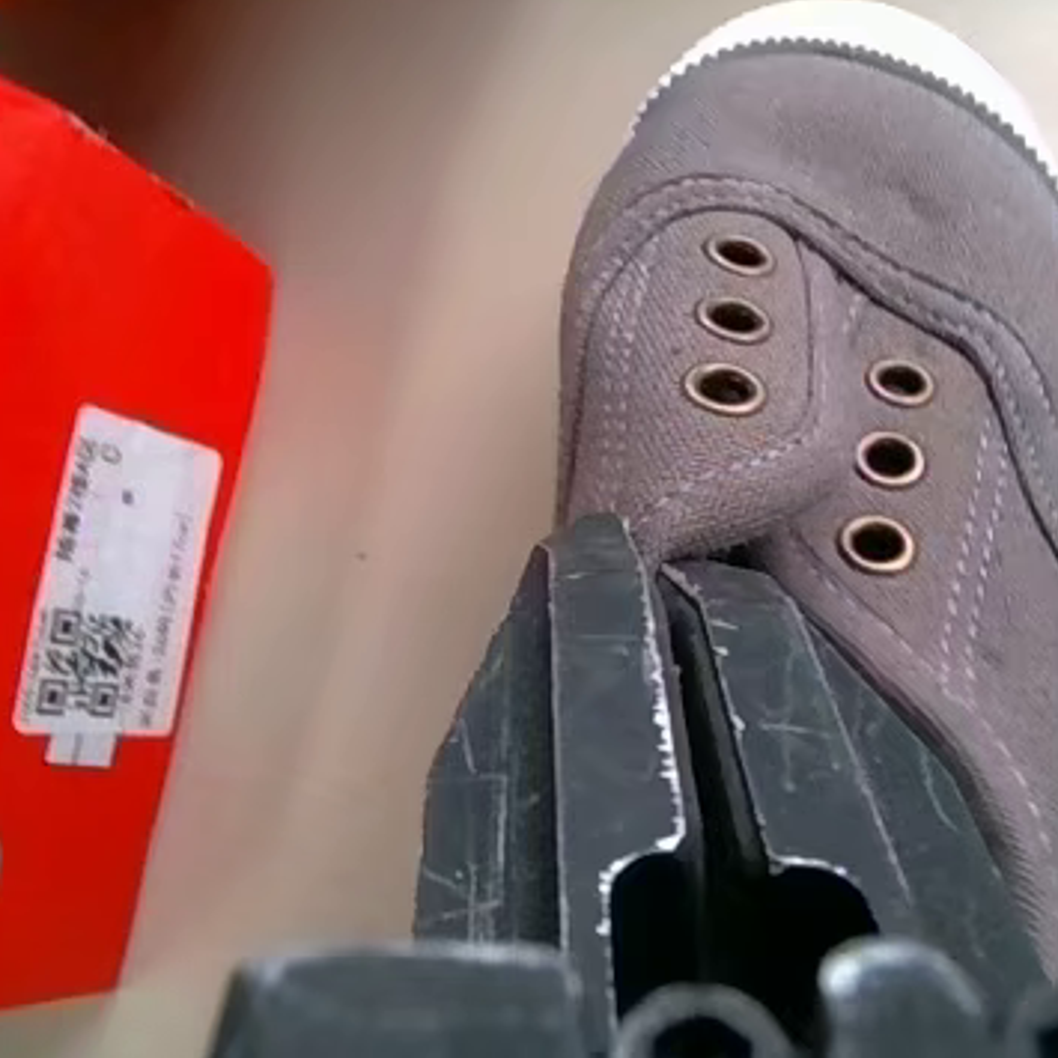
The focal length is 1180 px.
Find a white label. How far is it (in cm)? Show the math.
Location: (114, 603)
Endpoints: (90, 734), (148, 426)
Size in the image = √((148 - 90)² + (734 - 426)²) = 313 px
True size ≈ 5.0 cm
Distance from the camera = focal length × true size / size in the image = 1180 × 5.0 / 313 = 18.8 cm
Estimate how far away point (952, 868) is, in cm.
6.2
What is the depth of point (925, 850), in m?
0.063
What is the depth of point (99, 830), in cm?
19.1
